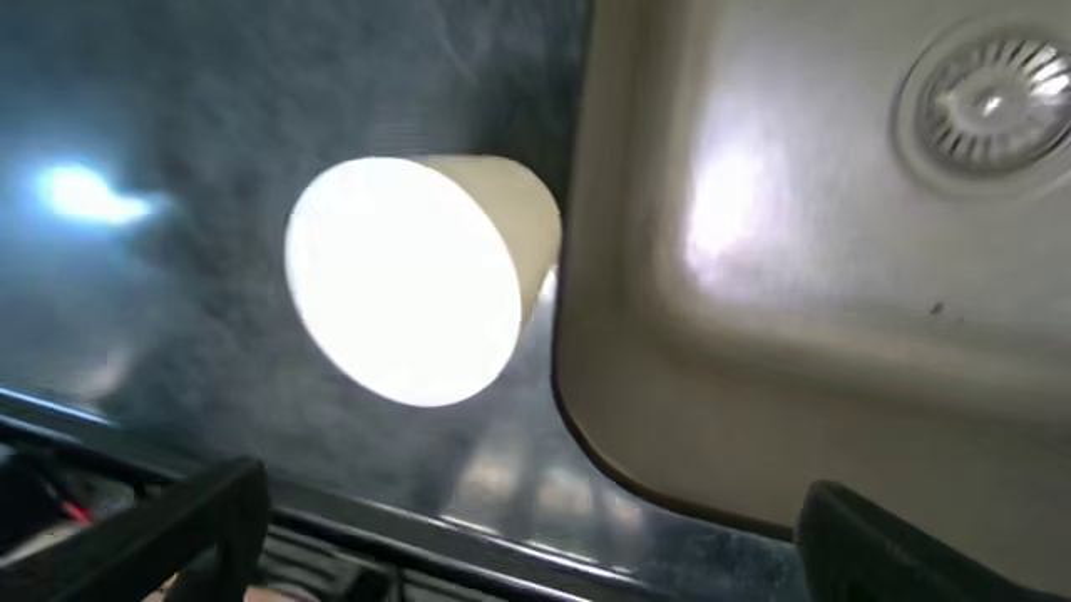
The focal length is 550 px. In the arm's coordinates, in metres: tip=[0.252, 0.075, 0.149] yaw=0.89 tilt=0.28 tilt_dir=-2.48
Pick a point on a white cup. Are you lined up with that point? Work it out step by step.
White cup: at (425, 234)
Where the gripper would land: (633, 251)
Gap right in the picture ≈ -0.043 m
Gap up in the picture ≈ 0.029 m
Picture right, in the arm's axes = (cos(yaw), sin(yaw)) = (cos(0.89), sin(0.89)) = (0.629, 0.777)
Picture up, in the arm's axes = (-sin(yaw), cos(yaw)) = (-0.777, 0.629)
Move = gap right · picture right + gap up · picture up = -0.043 · (0.629, 0.777) + 0.029 · (-0.777, 0.629) = (-0.050, -0.015) m
Goal = tip + move = (0.252, 0.075) + (-0.050, -0.015) = (0.202, 0.060) m
Distance to move = √((-0.050)² + (-0.015)²) = 0.052 m
Lined up (within 0.02 m)? 0.052 ≥ 0.02, so no
